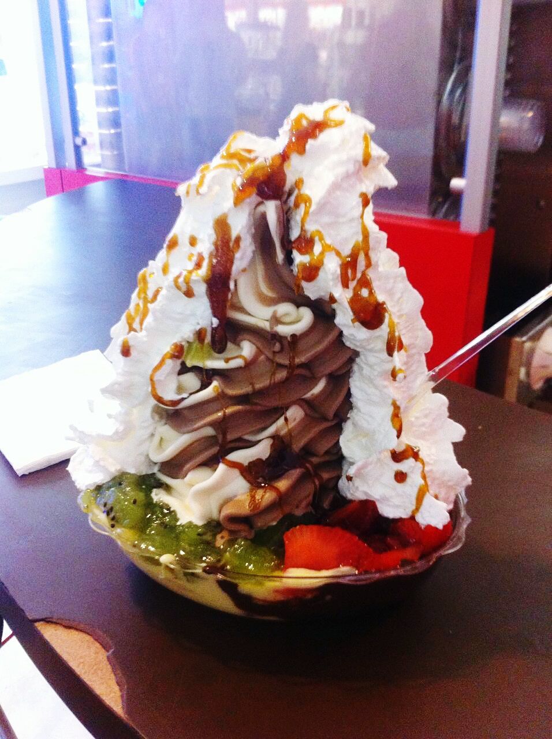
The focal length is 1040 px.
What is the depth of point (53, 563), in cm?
48.8
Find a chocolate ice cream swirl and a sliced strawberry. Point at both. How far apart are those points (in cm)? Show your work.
Chocolate ice cream swirl: at (263, 403), depth ≈ 45.3 cm
Sliced strawberry: at (322, 548), depth ≈ 42.9 cm
Gap in the image plane ≈ 6.4 cm
Depth gap = 45.3 − 42.9 = 2.4 cm
Distance = √(gap in the image plane² + depth gap²) = √(6.4² + 2.4²) = 6.8 cm
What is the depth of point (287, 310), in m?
0.449
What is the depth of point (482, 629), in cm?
44.6
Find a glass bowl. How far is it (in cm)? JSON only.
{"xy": [295, 583], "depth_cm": 41.2}
